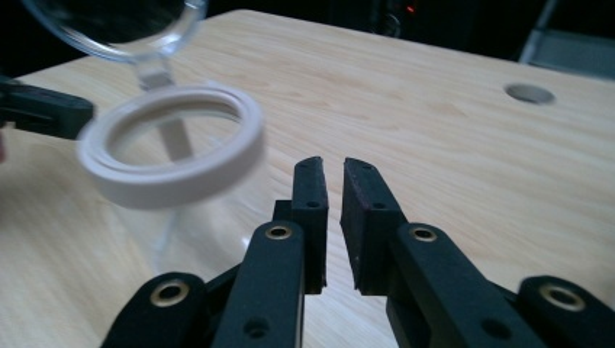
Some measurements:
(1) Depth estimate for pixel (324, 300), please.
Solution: 17.4 cm
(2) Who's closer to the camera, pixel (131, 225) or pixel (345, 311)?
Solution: Pixel (345, 311)
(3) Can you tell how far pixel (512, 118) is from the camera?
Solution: 31.0 cm
